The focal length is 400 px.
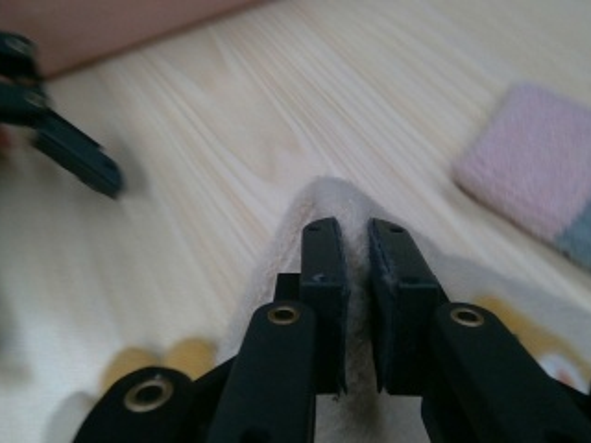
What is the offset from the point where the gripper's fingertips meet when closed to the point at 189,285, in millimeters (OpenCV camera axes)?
(-58, 20, 58)

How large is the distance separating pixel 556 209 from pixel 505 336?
0.13 m

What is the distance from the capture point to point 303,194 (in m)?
0.19

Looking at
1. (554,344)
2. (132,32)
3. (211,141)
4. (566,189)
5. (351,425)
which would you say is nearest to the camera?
(351,425)

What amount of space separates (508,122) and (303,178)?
3.93 inches

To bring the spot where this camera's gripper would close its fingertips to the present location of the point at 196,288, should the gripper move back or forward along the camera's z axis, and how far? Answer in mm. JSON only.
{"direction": "forward", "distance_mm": 57}

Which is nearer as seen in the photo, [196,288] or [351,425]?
[351,425]

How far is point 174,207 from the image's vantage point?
0.624 feet

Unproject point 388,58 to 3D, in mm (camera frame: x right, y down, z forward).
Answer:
(56, -97, 236)

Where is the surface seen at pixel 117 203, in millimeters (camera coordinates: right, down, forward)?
(-84, -8, 193)

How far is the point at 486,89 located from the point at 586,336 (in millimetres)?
139

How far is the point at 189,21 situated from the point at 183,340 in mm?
197

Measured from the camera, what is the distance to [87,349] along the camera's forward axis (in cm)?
15.8

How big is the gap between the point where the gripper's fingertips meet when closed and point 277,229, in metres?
0.07

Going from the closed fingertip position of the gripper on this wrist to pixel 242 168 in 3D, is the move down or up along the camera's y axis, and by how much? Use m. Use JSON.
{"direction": "up", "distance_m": 0.032}

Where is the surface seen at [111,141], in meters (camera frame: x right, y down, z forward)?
(-0.096, -0.042, 0.214)

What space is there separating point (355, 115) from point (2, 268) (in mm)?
181

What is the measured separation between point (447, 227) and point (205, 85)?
0.15m

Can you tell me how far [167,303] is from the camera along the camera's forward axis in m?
0.17

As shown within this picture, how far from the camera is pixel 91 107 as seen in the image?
0.23 metres

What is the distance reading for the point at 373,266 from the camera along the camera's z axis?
89mm

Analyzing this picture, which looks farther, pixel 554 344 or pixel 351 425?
pixel 554 344

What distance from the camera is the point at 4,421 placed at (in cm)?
14.7

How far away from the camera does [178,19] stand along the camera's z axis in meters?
0.25

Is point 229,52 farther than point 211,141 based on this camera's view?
Yes

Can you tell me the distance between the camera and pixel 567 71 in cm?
22.4

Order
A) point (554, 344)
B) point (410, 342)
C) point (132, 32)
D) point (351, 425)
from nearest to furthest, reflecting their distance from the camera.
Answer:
1. point (410, 342)
2. point (351, 425)
3. point (554, 344)
4. point (132, 32)
